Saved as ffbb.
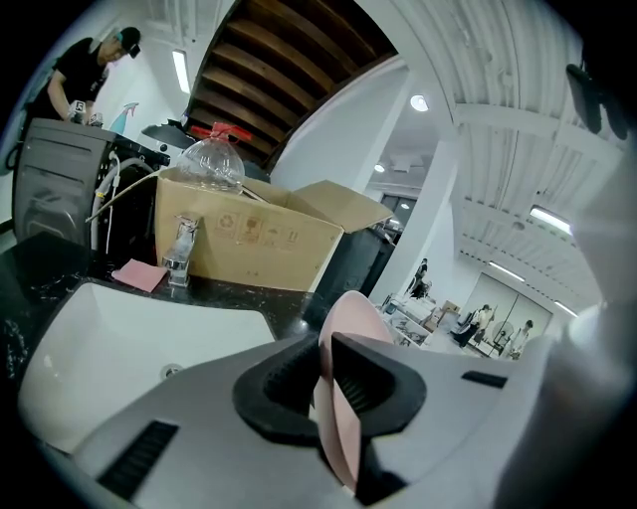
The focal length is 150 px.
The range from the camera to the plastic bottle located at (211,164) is 14in.
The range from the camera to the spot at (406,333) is 40in.
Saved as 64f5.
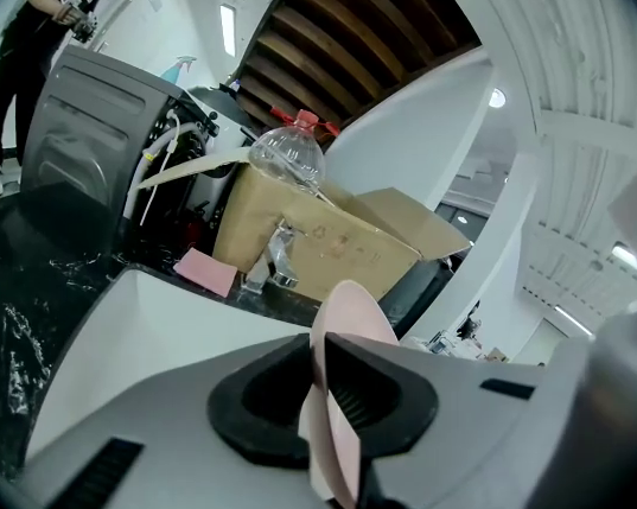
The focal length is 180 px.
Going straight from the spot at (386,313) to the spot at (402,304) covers 6in.
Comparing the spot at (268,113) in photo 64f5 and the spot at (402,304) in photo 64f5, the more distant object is the spot at (268,113) in photo 64f5.
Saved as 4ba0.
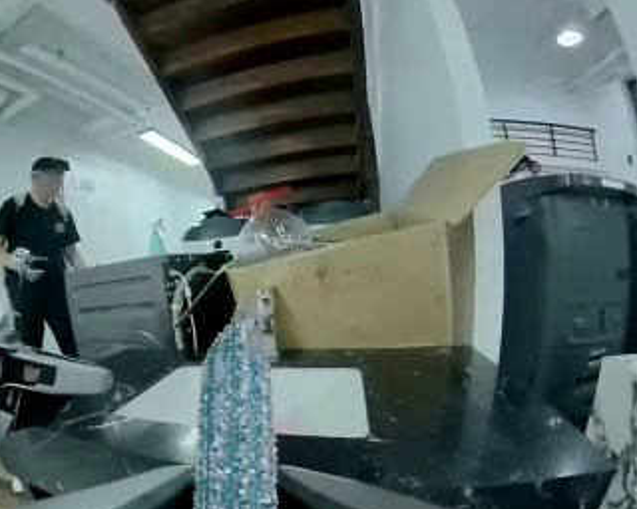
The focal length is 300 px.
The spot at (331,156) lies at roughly 97in from the camera.
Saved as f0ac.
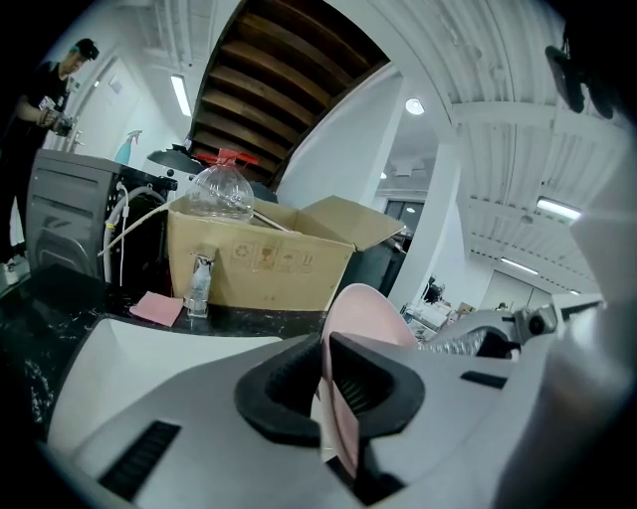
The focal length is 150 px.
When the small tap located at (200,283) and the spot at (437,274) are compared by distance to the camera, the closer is the small tap located at (200,283).
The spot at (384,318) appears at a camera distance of 7in.
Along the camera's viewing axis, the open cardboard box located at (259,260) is 15in out.
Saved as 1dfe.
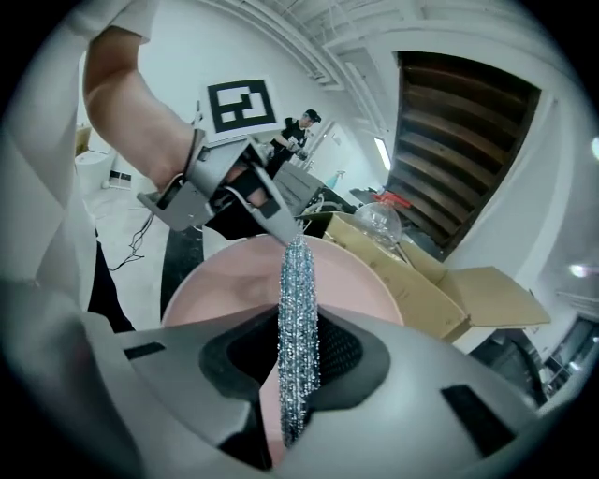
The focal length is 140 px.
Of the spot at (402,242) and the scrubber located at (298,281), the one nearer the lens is the scrubber located at (298,281).
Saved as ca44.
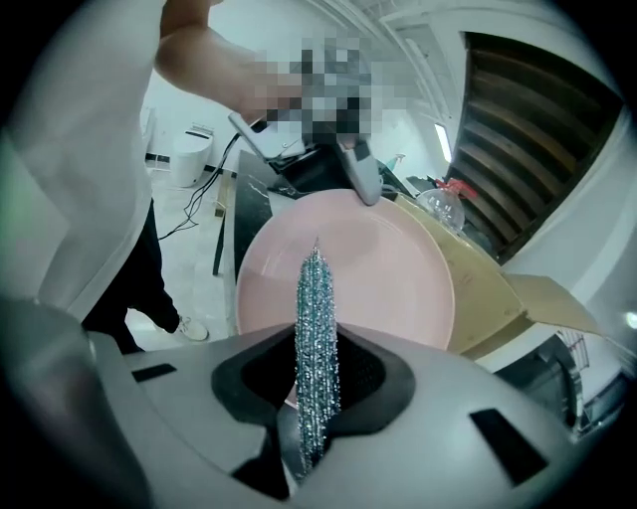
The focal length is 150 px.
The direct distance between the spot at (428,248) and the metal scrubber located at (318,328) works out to 7in.
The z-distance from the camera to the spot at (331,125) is 5in.
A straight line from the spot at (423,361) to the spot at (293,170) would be 8in long.
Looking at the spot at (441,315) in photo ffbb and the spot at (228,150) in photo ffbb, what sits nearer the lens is the spot at (228,150) in photo ffbb.
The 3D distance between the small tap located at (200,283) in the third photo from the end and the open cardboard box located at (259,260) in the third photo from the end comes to 6in.
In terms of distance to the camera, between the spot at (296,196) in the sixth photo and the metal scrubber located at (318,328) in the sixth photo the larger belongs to the spot at (296,196) in the sixth photo.
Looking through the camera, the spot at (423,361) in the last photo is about 2in away.
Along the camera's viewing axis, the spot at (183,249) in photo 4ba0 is 65in out.
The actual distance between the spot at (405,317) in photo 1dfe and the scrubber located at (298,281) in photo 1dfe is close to 16in.
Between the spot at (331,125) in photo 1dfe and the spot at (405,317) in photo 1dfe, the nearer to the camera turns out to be the spot at (405,317) in photo 1dfe.
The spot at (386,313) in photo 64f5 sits 43in from the camera.
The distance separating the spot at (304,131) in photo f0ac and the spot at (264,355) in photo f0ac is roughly 77in.
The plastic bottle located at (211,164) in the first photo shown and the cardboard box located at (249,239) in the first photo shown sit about 11in from each other.
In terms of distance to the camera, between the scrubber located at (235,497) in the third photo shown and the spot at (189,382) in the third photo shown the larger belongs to the spot at (189,382) in the third photo shown.
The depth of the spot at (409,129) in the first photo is 132in.
